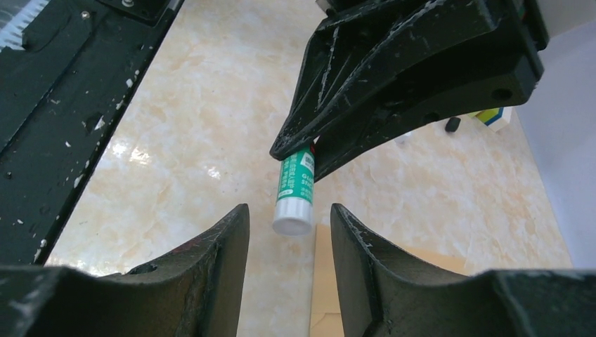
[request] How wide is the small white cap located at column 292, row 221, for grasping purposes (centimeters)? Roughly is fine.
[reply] 2 centimeters
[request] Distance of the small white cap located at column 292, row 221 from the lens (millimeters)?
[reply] 144 millimeters
